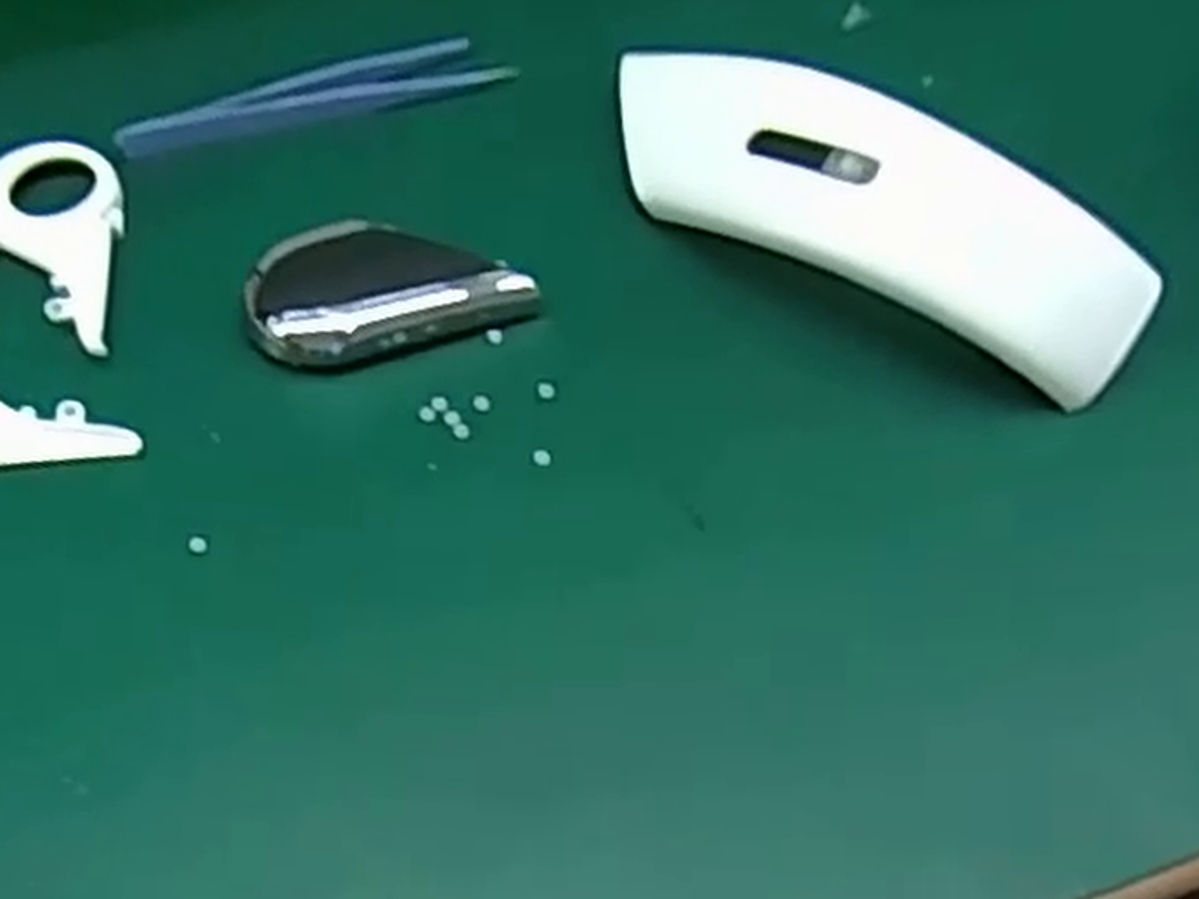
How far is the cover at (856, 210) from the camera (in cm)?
37.0
